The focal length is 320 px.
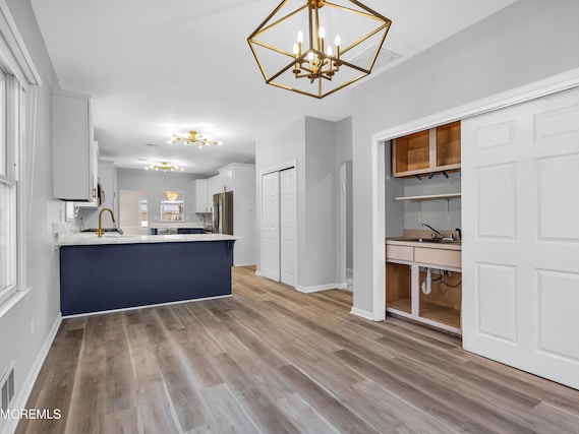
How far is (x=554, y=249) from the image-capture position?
2241mm

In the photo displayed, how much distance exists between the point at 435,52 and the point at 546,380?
2786 mm

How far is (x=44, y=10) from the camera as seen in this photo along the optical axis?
2379 millimetres

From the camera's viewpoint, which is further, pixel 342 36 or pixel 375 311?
pixel 375 311

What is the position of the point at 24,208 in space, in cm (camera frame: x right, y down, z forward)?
(-179, -5, 212)

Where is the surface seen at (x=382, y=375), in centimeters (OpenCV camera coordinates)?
(68, 116, 233)

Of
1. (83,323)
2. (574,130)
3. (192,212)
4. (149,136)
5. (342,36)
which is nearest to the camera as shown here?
(574,130)

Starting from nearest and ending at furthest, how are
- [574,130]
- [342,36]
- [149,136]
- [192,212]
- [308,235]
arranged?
1. [574,130]
2. [342,36]
3. [308,235]
4. [149,136]
5. [192,212]

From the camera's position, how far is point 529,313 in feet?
7.77

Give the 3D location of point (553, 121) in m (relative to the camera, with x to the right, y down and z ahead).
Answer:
(1.84, -0.67, 2.24)

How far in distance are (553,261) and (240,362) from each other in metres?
2.41

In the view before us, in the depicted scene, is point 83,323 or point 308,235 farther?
point 308,235

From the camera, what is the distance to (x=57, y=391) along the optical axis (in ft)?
6.85

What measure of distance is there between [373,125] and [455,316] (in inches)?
87.6

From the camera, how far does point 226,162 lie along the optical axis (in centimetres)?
865

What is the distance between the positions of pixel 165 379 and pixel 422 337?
2.31 meters

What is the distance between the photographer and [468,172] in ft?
9.09

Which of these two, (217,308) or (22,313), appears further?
(217,308)

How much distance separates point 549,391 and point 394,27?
9.56 ft

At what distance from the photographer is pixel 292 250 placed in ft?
17.2

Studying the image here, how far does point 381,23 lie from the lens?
2586 millimetres

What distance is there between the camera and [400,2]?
2359 mm

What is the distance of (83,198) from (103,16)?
68.7 inches
